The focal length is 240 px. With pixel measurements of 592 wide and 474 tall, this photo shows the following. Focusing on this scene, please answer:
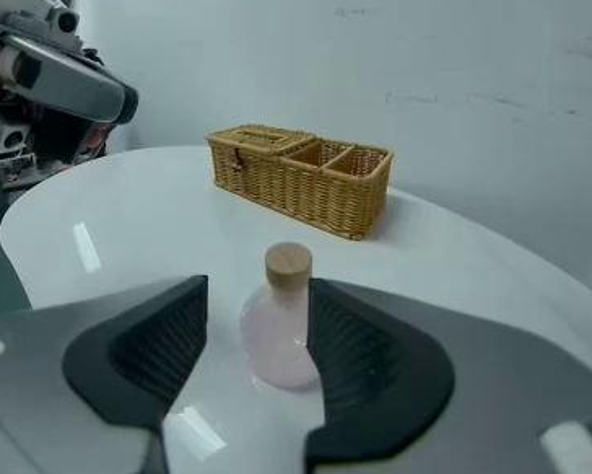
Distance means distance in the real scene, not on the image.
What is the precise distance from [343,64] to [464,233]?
0.363 meters

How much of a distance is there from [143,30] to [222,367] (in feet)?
4.265

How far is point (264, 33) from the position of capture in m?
0.441

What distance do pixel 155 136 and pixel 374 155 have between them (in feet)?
3.761

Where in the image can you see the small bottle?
[280,328]

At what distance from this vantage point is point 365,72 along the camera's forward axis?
0.385 m

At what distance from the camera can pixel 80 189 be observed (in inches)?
17.69

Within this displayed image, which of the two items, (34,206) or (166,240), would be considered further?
(34,206)

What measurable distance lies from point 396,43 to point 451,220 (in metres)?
0.310

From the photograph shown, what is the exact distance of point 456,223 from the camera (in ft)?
1.215

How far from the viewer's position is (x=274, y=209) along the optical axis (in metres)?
0.407

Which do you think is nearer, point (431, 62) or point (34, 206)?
point (431, 62)

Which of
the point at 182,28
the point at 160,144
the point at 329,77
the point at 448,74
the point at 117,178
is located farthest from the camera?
the point at 160,144

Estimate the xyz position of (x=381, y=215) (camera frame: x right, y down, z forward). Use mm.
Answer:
(137, -30, 395)

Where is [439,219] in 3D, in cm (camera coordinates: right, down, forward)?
(23.1, -1.8, 38.1)

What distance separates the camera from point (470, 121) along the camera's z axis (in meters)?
0.336

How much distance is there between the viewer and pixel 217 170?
17.63 inches

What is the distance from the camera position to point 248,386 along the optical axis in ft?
0.663
